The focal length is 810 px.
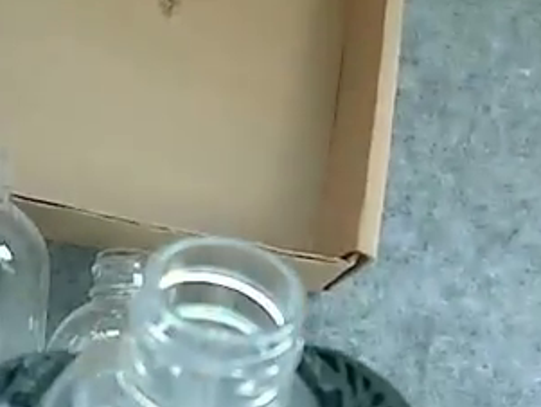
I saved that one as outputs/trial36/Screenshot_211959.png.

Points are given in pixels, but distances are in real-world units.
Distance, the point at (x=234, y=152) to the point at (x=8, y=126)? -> 74 mm
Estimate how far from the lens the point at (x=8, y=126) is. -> 255 mm
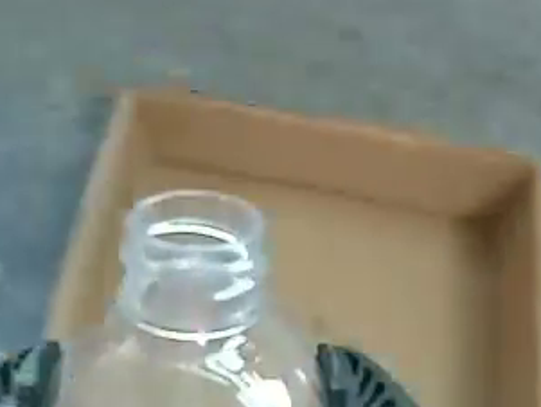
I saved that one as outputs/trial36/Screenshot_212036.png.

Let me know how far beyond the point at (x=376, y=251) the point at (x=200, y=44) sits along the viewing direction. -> 48 mm
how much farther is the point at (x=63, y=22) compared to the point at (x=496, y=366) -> 73 mm
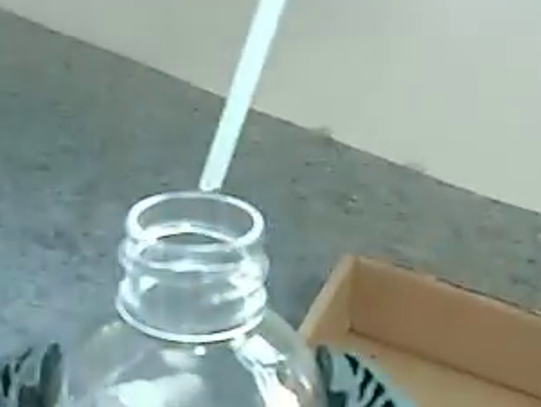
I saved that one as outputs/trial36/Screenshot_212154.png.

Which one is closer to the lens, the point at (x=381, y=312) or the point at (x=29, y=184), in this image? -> The point at (x=381, y=312)
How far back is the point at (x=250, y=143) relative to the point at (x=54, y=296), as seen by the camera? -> 147 mm
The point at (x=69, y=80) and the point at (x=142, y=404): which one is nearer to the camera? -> The point at (x=142, y=404)
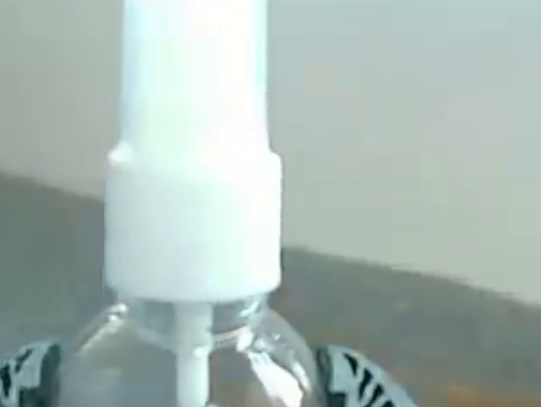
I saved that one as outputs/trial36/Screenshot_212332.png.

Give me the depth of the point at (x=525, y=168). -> 452 mm
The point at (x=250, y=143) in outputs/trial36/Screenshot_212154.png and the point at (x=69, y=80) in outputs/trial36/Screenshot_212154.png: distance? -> 143 mm
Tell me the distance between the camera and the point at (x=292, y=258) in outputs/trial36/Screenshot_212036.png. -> 308 mm
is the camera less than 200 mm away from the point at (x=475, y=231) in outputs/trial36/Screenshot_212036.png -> Nope
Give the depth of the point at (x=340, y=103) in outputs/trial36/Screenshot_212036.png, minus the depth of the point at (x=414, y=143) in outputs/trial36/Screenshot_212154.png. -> -158 mm
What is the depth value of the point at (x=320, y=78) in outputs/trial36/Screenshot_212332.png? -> 472 mm
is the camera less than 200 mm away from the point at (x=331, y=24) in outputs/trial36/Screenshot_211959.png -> Nope
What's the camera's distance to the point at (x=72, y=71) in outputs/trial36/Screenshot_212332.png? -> 534 mm
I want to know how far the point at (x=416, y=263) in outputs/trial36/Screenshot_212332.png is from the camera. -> 491 mm
